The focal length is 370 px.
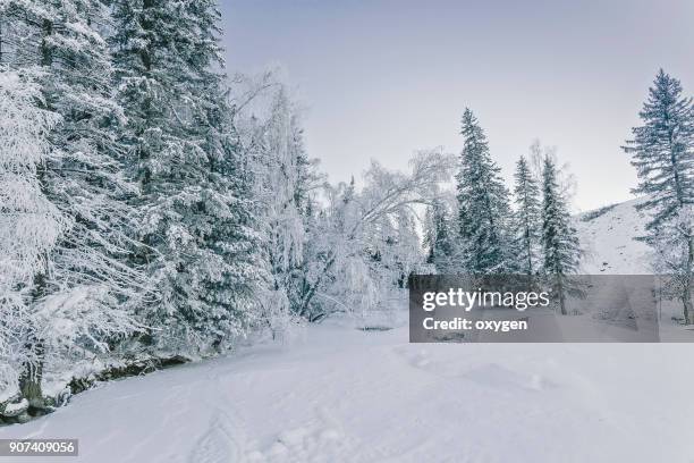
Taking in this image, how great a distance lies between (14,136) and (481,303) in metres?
22.9

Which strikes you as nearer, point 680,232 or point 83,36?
point 83,36

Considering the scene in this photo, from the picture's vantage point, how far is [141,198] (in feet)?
33.8

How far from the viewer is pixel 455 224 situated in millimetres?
36094

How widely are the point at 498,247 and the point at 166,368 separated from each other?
2117 centimetres

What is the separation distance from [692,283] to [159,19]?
80.4 ft

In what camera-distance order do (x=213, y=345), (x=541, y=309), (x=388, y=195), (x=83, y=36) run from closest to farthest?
(x=83, y=36)
(x=213, y=345)
(x=388, y=195)
(x=541, y=309)

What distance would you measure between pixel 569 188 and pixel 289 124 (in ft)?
63.0

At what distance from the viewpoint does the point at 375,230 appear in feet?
48.1

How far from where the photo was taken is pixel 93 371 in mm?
9367

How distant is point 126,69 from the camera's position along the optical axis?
417 inches

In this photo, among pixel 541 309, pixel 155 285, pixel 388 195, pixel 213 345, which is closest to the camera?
pixel 155 285

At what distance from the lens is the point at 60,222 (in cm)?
689

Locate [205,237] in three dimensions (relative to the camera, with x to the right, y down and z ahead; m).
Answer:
(-4.50, 0.20, 11.72)

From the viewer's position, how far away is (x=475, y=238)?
2598 centimetres

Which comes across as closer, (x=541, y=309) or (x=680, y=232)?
(x=680, y=232)

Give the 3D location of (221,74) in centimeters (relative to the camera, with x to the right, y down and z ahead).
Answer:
(-439, -550, 1288)

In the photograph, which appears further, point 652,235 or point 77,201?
point 652,235

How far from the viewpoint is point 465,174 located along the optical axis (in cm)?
2680

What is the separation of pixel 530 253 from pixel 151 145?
23940 mm

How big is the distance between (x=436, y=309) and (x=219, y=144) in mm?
12839

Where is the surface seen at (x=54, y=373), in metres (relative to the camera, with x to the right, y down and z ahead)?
(-6.71, 3.27, 8.45)

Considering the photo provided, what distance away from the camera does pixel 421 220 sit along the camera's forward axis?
14328 mm
